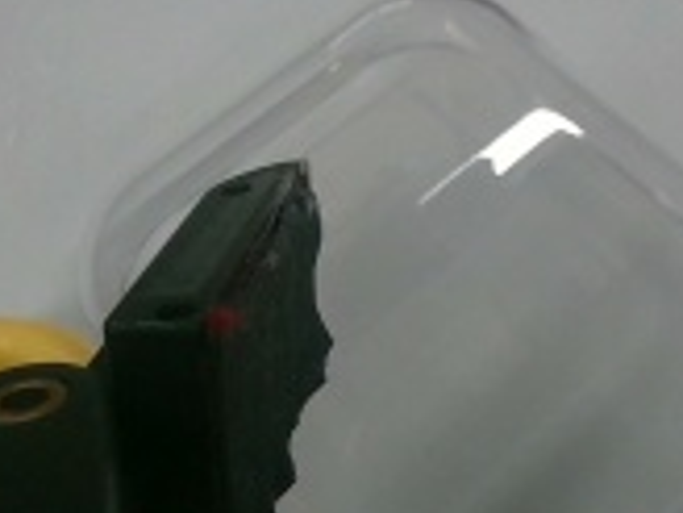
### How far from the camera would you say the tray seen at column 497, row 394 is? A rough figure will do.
159 mm

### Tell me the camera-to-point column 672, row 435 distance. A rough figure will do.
151 mm

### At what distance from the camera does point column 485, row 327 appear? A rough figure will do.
165 mm

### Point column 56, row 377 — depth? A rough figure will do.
76 mm

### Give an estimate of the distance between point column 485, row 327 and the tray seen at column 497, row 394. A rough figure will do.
13 mm

